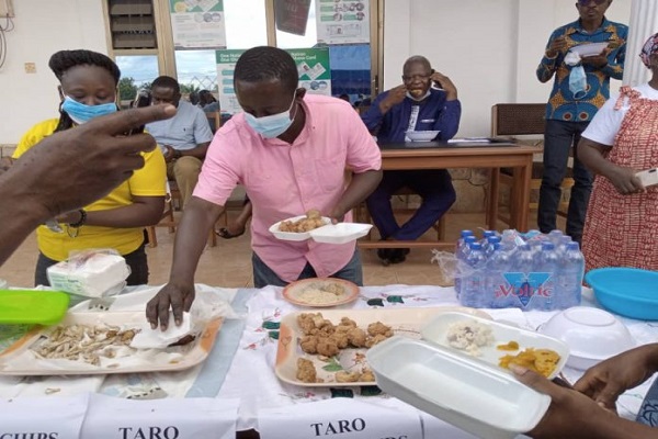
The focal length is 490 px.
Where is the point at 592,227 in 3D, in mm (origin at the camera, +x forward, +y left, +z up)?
(2275, -1223, -38)

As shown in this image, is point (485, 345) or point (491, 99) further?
point (491, 99)

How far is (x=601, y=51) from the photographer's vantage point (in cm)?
336

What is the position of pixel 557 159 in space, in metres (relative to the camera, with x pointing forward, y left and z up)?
(3.73, -1.74, 0.45)

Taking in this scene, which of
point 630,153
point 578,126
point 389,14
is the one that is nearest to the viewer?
point 630,153

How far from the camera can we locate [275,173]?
1.71 m

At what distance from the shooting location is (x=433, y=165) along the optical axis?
11.2 feet

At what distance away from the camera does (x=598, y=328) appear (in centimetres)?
115

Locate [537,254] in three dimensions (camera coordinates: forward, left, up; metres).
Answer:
(1.46, -0.62, -0.10)

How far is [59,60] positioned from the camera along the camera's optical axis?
1.67 meters

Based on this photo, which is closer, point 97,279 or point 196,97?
point 97,279

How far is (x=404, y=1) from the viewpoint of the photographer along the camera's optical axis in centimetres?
486

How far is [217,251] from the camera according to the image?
4.28 metres

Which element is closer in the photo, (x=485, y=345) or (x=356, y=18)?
(x=485, y=345)

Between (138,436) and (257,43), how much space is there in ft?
15.6

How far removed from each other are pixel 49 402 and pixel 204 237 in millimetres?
629

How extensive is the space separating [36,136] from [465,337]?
167cm

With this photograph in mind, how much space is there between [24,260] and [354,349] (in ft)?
12.7

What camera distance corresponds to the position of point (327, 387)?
1086mm

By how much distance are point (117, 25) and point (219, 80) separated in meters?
1.15

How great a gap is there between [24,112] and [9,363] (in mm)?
4898

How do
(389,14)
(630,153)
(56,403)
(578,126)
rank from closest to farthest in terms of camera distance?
(56,403), (630,153), (578,126), (389,14)

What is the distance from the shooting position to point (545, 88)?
5.02 meters
